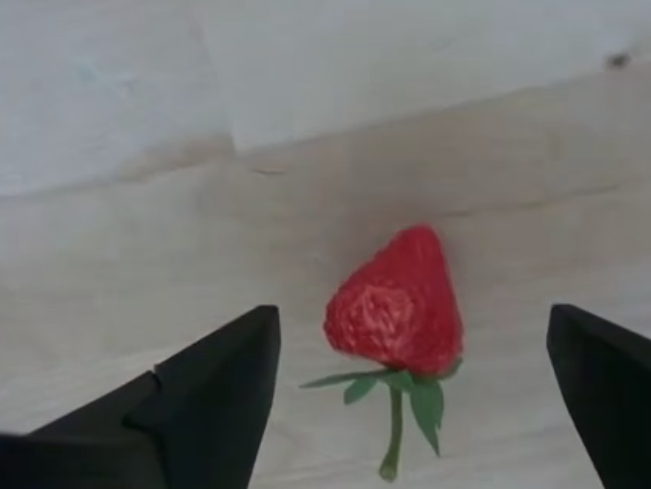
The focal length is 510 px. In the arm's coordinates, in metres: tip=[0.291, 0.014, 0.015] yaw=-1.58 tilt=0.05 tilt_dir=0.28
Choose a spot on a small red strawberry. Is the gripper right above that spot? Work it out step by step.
Small red strawberry: at (395, 297)
Spot straight below the gripper: (419, 331)
Offset right in the image: about -0.005 m
Offset up in the image: about 0.008 m
Image right, in the arm's axes = (cos(yaw), sin(yaw)) = (cos(-1.58), sin(-1.58)) = (-0.009, -1.000)
Image up, in the arm's axes = (-sin(yaw), cos(yaw)) = (1.000, -0.009)
Move = offset right * image right + offset up * image up = -0.005 * (-0.009, -1.000) + 0.008 * (1.000, -0.009) = (0.008, 0.005) m
New position = tip + move = (0.291, 0.014) + (0.008, 0.005) = (0.299, 0.019) m
Length of the move = sqrt(0.008^2 + 0.005^2) = 0.009 m
Lined up (within 0.02 m)? 0.009 < 0.02, so yes
